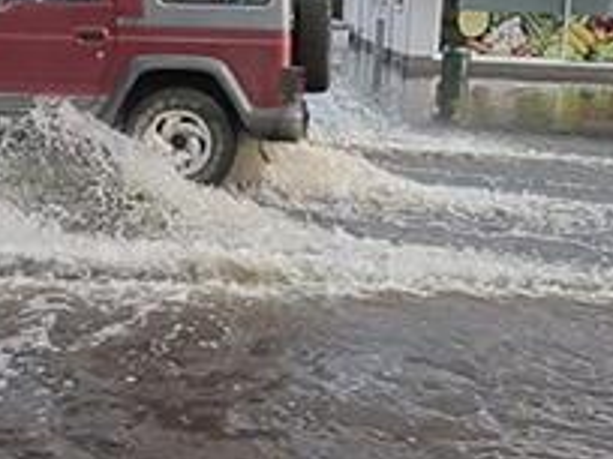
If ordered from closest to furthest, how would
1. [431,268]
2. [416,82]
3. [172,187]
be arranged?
1. [431,268]
2. [172,187]
3. [416,82]

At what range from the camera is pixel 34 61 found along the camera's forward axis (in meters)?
8.64

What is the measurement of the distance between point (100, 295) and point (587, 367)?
8.28 ft

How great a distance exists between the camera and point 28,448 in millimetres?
4001

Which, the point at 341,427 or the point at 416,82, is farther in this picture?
the point at 416,82

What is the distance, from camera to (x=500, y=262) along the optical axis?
7.15 meters

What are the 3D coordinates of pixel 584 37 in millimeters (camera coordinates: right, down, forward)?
(6537, -4584, 26007)

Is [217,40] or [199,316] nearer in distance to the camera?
[199,316]

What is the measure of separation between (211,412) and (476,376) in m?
1.32

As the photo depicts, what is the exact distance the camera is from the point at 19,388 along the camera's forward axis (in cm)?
454

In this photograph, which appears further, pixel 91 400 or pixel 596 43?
pixel 596 43

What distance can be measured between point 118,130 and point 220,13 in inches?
50.2

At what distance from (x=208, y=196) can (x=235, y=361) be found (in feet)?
10.9

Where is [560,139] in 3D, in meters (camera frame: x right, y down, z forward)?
(3.32, -1.20, 14.50)

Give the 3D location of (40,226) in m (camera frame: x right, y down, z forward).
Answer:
(-1.79, -0.02, 7.14)

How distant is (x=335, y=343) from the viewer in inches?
212

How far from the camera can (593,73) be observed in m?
25.9

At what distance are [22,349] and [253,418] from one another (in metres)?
1.26

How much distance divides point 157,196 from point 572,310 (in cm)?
329

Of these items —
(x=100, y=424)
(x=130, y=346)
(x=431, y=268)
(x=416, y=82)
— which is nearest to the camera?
(x=100, y=424)

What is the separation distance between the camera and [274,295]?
19.9ft

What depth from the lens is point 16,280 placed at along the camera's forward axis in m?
5.98

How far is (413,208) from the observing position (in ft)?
29.5
